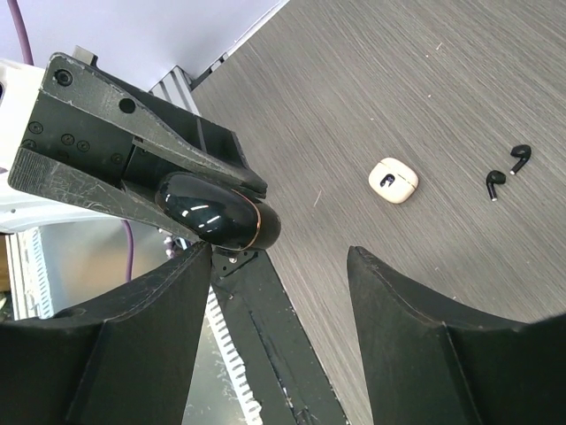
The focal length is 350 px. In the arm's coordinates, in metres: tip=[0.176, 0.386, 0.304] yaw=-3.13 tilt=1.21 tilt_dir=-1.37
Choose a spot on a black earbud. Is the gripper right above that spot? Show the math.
Black earbud: pixel (496, 177)
Spot straight below the gripper: (395, 291)
Offset right in the image ≈ 0.116 m
Offset up in the image ≈ 0.113 m
Image right, in the arm's axes = (cos(yaw), sin(yaw)) = (cos(-3.13), sin(-3.13)) = (-1.000, -0.012)
Image up, in the arm's axes = (-sin(yaw), cos(yaw)) = (0.012, -1.000)
Move = offset right × image right + offset up × image up = 0.116 × (-1.000, -0.012) + 0.113 × (0.012, -1.000) = (-0.115, -0.114) m
Target = tip + move = (0.176, 0.386) + (-0.115, -0.114) = (0.061, 0.272) m
Length of the move = √((-0.115)² + (-0.114)²) = 0.162 m
Lined up (within 0.02 m)? 0.162 ≥ 0.02, so no
